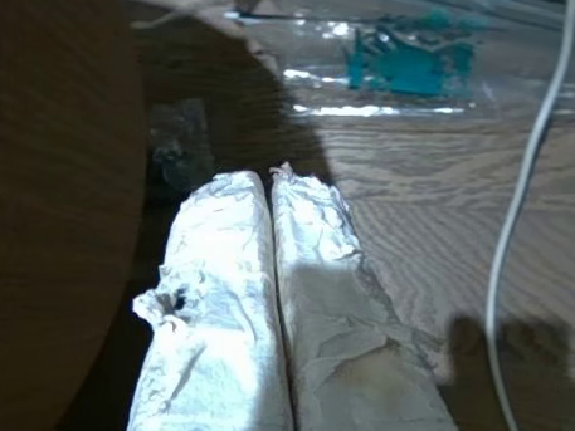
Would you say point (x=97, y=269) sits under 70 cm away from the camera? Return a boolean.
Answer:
True
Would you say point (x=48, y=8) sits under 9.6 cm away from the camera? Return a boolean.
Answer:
False
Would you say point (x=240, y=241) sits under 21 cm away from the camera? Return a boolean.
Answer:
True
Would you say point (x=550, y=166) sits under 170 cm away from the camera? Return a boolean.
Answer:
True
